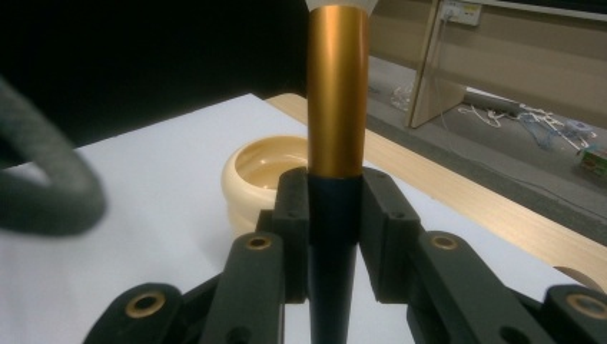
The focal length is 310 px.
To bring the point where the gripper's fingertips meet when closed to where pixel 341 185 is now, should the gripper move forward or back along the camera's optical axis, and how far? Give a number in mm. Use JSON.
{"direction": "back", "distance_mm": 24}

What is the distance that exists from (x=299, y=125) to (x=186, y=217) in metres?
0.24

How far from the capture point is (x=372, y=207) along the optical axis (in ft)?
0.26

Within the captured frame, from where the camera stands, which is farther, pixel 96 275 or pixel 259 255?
pixel 96 275

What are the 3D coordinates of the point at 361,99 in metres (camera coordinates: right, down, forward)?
(0.016, -0.019, 0.083)

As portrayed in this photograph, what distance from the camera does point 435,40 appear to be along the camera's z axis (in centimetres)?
159.7

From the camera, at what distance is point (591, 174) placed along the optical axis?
1.62 metres

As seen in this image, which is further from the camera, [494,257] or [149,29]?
[149,29]

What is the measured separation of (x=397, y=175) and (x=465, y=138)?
1.68m

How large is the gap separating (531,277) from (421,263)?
0.30 metres

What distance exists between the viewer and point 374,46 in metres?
1.95

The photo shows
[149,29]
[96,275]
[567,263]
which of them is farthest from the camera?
[149,29]

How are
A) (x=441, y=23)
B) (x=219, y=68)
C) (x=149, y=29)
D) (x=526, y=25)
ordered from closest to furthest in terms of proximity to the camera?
(x=149, y=29), (x=219, y=68), (x=526, y=25), (x=441, y=23)

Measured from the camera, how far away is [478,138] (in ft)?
6.17

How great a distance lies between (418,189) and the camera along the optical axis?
0.42m

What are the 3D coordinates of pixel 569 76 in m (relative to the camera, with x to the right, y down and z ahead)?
(1.115, -0.398, 1.295)

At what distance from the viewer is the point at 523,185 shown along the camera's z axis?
5.075ft

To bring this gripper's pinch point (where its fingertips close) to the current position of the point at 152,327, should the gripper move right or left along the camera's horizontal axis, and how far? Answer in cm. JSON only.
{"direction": "left", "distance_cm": 3.3}

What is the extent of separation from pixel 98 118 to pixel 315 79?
1.843ft

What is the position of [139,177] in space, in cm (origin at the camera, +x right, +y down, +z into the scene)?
(-21.4, 0.7, 40.5)

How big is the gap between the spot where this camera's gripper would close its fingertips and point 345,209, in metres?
0.02

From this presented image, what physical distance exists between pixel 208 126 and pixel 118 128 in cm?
17.5

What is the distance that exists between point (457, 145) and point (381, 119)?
1.615 ft

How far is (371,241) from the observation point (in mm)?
80

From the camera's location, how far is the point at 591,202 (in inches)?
57.33

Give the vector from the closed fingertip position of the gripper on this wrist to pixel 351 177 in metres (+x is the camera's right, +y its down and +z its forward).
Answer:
(0.005, -0.005, -0.024)

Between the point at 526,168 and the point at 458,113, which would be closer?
the point at 526,168
